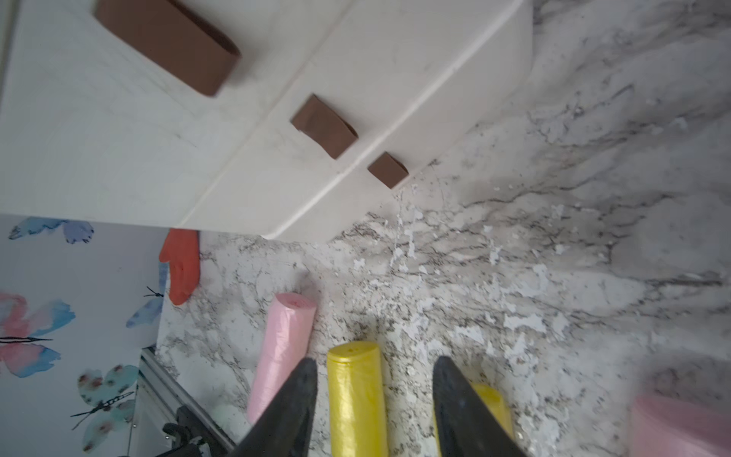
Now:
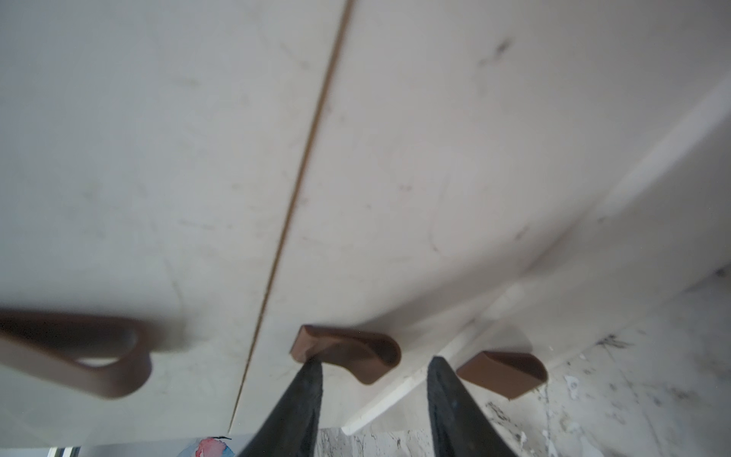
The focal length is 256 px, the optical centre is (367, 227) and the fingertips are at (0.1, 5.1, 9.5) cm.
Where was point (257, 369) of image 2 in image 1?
[264, 130]
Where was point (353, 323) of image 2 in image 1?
[339, 104]
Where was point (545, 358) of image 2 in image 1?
[406, 170]
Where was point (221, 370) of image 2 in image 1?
[243, 118]
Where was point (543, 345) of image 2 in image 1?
[410, 158]
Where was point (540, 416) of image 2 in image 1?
[396, 207]
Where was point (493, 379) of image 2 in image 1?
[384, 173]
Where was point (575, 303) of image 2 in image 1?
[429, 127]
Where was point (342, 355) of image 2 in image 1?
[325, 126]
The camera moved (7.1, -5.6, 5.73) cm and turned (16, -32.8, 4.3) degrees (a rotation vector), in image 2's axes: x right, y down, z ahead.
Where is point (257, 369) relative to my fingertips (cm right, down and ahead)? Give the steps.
In image 1: (264, 130)
Lens distortion: small
Without the rotation = (264, 130) rotated by (-16, 32.8, -4.3) degrees = (415, 212)
Disparity in x = 415 - 257 = 158 px
Pixels from centre = 415 - 367 = 48 px
Depth = (focal length · move right - pixels from centre · move ahead) / disparity = (256 · 7.1 - 48 · 5.73) / 158 = (1817.6 - 275.04) / 158 = 1542.56 / 158 = 9.8 cm
Right of the camera ≈ -4.2 cm
Down from the camera ≈ 5.1 cm
Offset = (right, down, depth) - fingertips = (-4.2, 5.1, 9.8) - (0.1, 5.1, 9.5) = (-4.3, 0.0, 0.3) cm
If I closed now, would that point be between the fingertips? maybe
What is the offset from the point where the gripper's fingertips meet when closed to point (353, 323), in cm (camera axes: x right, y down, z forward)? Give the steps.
In image 1: (339, 104)
Lens distortion: small, but non-square pixels can throw off triangulation
Estimated depth ≈ 8.8 cm
Right of the camera ≈ -0.5 cm
Down from the camera ≈ 3.1 cm
Offset = (right, down, depth) - fingertips = (-0.5, 3.1, 8.8) - (0.1, 5.1, 9.5) = (-0.6, -2.0, -0.7) cm
If I closed now, would that point be between the fingertips? no
